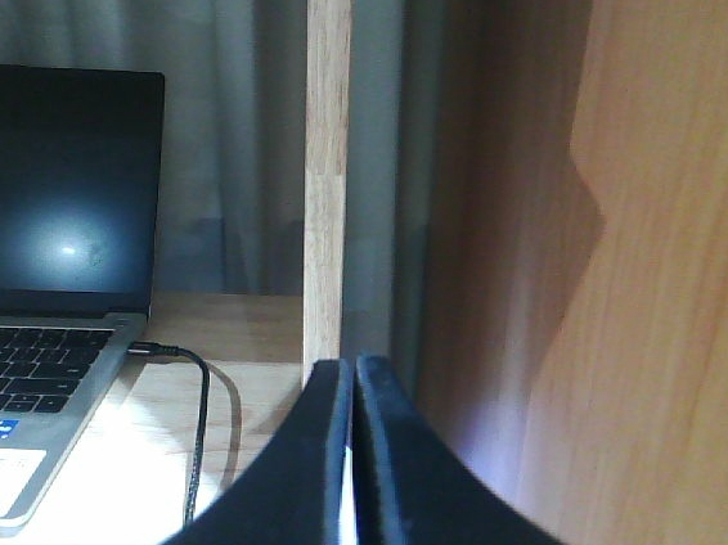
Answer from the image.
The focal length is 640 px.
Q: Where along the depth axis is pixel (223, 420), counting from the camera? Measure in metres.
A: 0.420m
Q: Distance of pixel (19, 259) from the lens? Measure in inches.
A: 21.3in
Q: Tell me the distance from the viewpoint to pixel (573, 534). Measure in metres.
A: 0.390m
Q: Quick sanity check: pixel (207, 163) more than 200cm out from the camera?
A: No
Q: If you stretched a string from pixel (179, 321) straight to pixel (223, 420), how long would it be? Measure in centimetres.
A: 14.8cm
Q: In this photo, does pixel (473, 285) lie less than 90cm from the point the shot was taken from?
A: Yes
